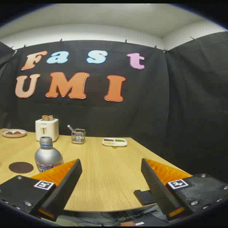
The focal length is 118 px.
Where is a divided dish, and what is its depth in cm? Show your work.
Position in the image: (114, 142)
Edges: (102, 142), (127, 142)
Size in the image = 127 − 102 = 25 px
Real size ≈ 17.3 cm
Distance from the camera = focal length × real size ÷ size in the image = 118 × 17.3 ÷ 25 = 81.7 cm
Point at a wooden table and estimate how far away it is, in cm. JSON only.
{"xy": [105, 180], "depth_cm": 32.5}
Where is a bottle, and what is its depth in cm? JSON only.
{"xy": [48, 155], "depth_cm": 21.5}
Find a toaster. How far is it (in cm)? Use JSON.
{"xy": [46, 129], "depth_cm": 66.9}
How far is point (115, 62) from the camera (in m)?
0.950
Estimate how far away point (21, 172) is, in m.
0.266
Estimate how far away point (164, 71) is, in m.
0.950
